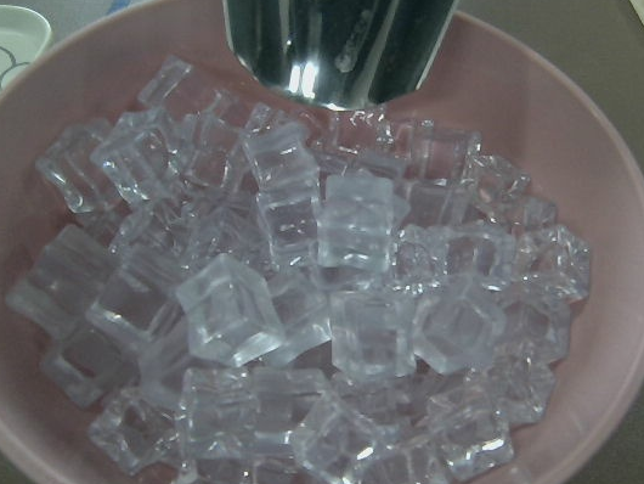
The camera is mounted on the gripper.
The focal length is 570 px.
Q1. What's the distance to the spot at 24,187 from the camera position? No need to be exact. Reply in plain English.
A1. Measured from the camera, the spot at 24,187 is 18 cm away.

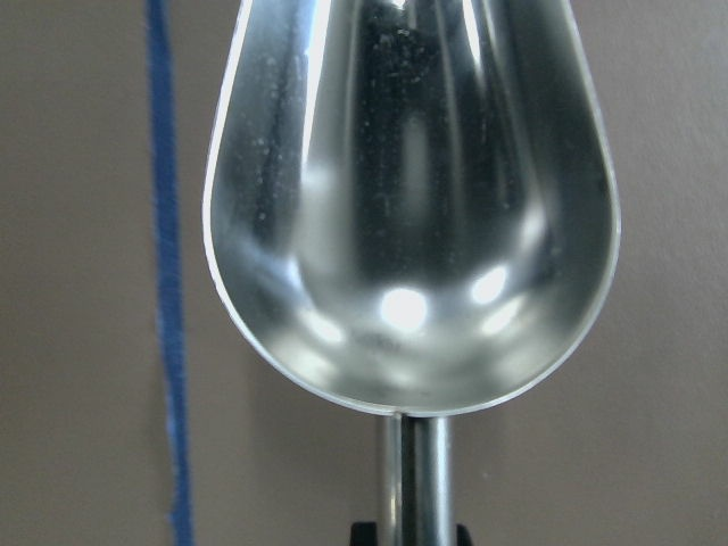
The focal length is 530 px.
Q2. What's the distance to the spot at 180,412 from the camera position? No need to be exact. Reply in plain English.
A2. Measured from the camera, the spot at 180,412 is 21 cm away.

